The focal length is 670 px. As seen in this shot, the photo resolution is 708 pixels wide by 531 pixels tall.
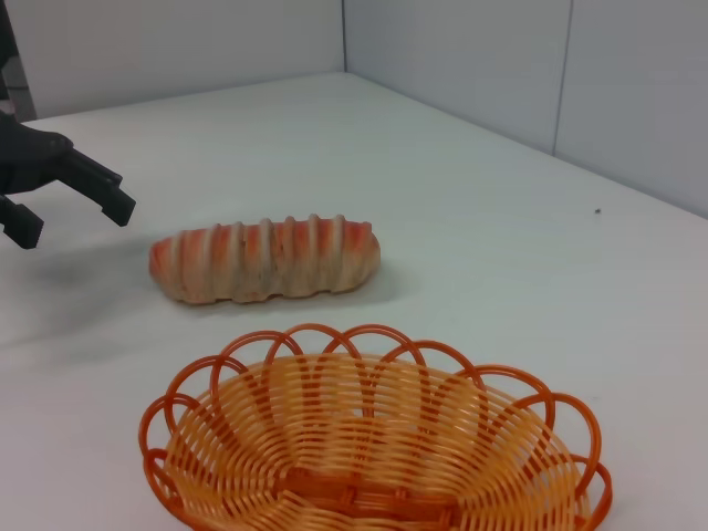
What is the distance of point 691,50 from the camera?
0.488m

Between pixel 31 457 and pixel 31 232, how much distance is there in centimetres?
16.0

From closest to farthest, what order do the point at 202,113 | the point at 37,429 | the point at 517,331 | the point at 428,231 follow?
the point at 37,429 < the point at 517,331 < the point at 428,231 < the point at 202,113

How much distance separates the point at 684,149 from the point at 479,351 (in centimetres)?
27.0

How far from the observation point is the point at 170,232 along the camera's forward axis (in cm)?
52.2

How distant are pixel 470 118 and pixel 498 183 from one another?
0.179m

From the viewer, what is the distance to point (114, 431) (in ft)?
1.080

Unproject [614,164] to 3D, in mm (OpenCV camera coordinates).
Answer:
(220, -89, 587)

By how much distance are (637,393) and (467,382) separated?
0.099m

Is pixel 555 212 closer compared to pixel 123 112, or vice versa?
pixel 555 212

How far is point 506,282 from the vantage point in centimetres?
43.7

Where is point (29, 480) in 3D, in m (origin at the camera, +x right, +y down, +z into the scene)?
(-0.149, 0.096, 0.303)

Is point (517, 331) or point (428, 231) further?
point (428, 231)

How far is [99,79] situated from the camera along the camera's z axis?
819mm

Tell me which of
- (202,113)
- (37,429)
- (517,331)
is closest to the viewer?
(37,429)

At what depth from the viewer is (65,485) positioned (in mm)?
300

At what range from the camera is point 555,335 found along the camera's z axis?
384 mm

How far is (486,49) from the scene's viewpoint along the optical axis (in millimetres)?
685

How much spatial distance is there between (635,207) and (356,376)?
0.329 meters

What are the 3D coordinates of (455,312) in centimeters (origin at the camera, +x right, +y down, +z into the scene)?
(5.7, 2.8, 40.9)

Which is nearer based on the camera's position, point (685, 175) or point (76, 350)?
point (76, 350)

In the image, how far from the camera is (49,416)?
1.117 feet

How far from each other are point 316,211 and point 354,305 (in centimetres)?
14.9
